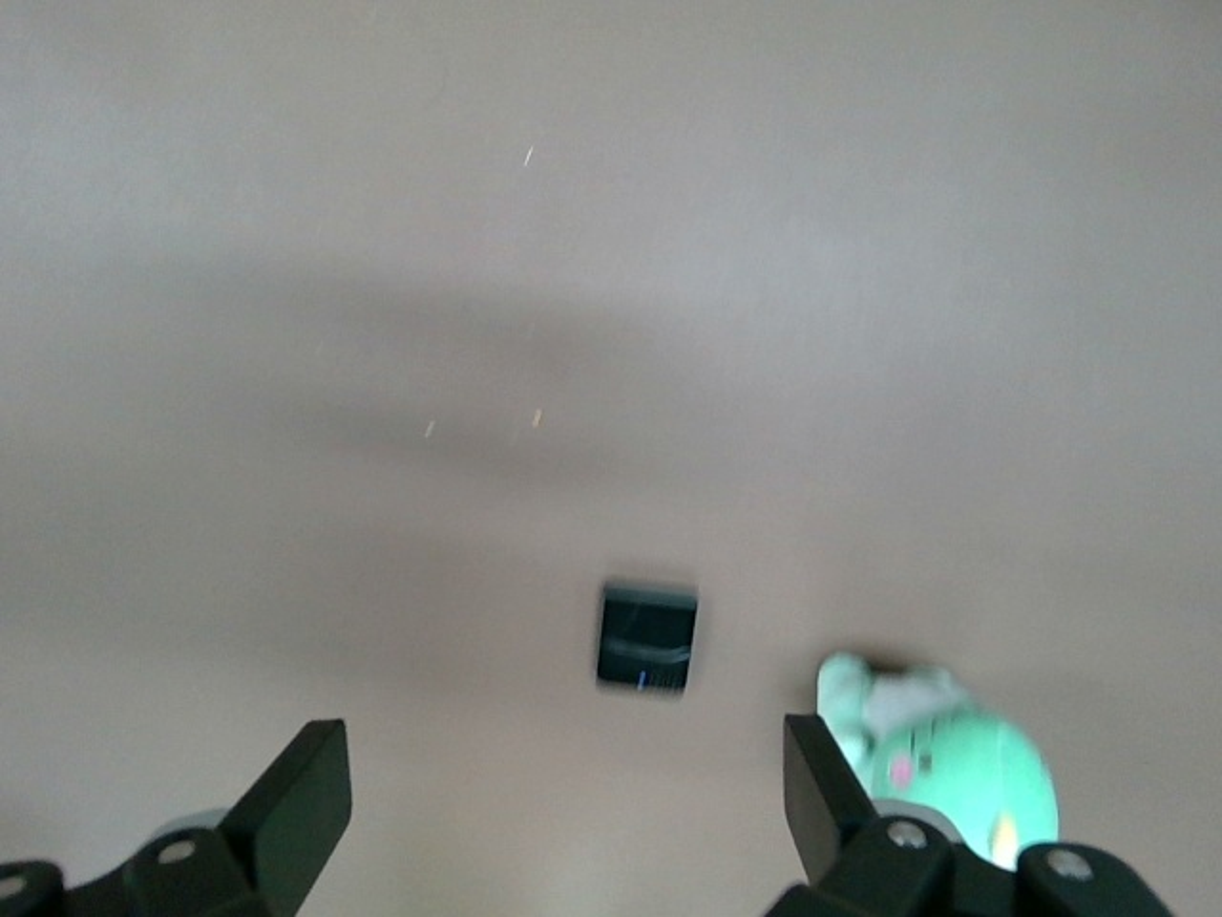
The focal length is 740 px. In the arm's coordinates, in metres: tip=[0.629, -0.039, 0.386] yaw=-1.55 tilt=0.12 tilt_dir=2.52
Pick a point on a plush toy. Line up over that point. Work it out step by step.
Plush toy: at (923, 746)
Where the gripper would land: (632, 433)
Offset right in the picture ≈ 0.176 m
Offset up in the picture ≈ -0.164 m
Picture right, in the arm's axes = (cos(yaw), sin(yaw)) = (cos(-1.55), sin(-1.55)) = (0.021, -1.000)
Picture up, in the arm's axes = (-sin(yaw), cos(yaw)) = (1.000, 0.021)
Move = offset right * picture right + offset up * picture up = 0.176 * (0.021, -1.000) + (-0.164) * (1.000, 0.021) = (-0.160, -0.179) m
Goal = tip + move = (0.629, -0.039) + (-0.160, -0.179) = (0.469, -0.218) m
Length of the move = sqrt((-0.160)^2 + (-0.179)^2) = 0.240 m
Lined up to begin with (within 0.02 m)? 0.240 >= 0.02, so no
